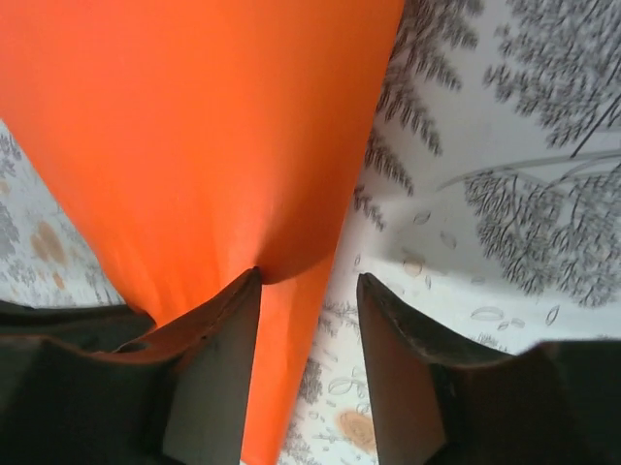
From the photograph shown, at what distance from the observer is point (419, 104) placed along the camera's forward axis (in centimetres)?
12.4

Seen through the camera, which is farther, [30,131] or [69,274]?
[69,274]

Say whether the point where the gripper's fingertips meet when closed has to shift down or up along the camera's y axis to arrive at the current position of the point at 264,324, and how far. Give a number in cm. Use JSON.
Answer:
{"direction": "down", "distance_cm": 3.1}

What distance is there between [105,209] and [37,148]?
68 millimetres

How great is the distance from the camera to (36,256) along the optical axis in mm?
405

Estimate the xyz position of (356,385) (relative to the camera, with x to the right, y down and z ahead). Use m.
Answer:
(0.023, 0.080, 0.198)

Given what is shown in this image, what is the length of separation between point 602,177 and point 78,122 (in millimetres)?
245

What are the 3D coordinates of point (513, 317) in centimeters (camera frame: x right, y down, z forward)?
(7.2, 3.1, 13.5)

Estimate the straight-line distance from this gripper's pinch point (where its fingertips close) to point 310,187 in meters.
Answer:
0.037

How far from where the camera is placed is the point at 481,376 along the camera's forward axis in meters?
0.044

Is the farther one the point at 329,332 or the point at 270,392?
the point at 270,392

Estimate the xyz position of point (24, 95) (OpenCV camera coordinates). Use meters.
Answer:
(-0.176, -0.083, 0.231)

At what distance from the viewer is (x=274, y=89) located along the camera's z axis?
0.142 m

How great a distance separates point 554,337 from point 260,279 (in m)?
0.110

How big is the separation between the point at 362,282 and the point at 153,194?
132 millimetres

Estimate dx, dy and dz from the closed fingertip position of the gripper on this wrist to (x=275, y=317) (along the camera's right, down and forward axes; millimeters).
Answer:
(-18, 26, 49)

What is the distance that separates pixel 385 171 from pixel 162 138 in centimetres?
11.2

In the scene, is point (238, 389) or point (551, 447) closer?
point (551, 447)

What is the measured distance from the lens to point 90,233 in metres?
0.265

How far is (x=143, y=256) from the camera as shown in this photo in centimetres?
24.0

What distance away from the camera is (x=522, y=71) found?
0.345 feet

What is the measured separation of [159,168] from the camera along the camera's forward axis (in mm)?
197

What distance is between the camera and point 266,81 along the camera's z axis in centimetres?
14.2

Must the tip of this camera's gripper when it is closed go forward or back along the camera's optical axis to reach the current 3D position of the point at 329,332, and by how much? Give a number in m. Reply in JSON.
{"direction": "forward", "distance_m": 0.044}

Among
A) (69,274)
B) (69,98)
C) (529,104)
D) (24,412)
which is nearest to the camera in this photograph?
(24,412)

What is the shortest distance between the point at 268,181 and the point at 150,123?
0.071 metres

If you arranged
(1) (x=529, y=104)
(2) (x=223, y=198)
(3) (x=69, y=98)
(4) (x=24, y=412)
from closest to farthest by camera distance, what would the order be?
(4) (x=24, y=412)
(1) (x=529, y=104)
(2) (x=223, y=198)
(3) (x=69, y=98)
